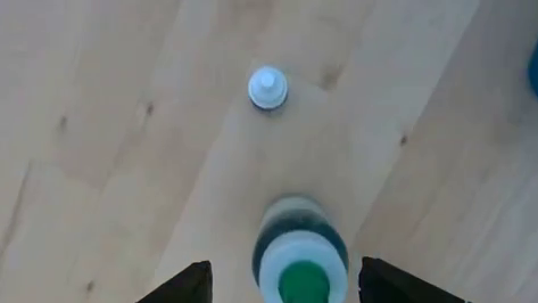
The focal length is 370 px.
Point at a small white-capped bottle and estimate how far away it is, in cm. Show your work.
Position in the image: (269, 88)
Opposite edges: (268, 66), (268, 111)
Size in pixels = 111 - 66 = 45 px
True size ≈ 2.1 cm
Depth = focal length · true size / size in pixels = 370 · 2.1 / 45 = 17.3 cm
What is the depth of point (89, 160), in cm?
20.3
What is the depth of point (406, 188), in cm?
19.3
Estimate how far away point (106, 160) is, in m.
0.20
